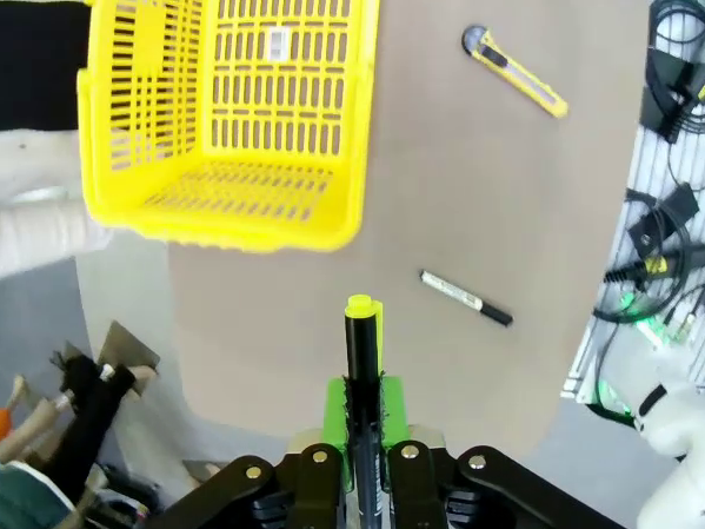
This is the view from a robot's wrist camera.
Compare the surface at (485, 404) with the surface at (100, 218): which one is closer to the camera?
surface at (100, 218)
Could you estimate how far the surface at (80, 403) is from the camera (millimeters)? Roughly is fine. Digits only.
1762
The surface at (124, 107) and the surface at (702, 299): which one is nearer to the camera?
surface at (124, 107)
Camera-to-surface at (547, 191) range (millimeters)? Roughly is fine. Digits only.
473
